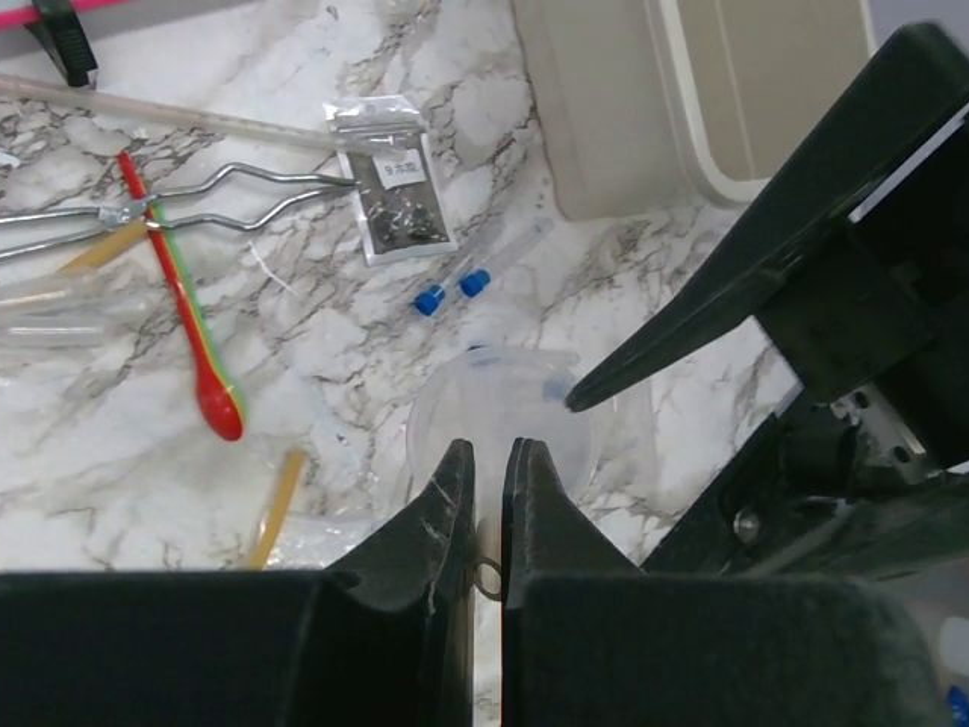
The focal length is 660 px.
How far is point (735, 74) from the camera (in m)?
0.515
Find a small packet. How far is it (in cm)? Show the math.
Location: (406, 227)
Edges: (369, 97), (412, 256)
Apparent span = √((412 − 369)² + (256 − 97)²) = 165 px
Physical span ≈ 9.7 cm
Distance = focal length × physical span ÷ apparent span = 660 × 9.7 ÷ 165 = 38.8 cm
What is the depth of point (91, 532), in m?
0.294
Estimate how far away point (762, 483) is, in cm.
56.1
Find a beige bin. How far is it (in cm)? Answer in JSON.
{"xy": [686, 87], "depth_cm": 32.8}
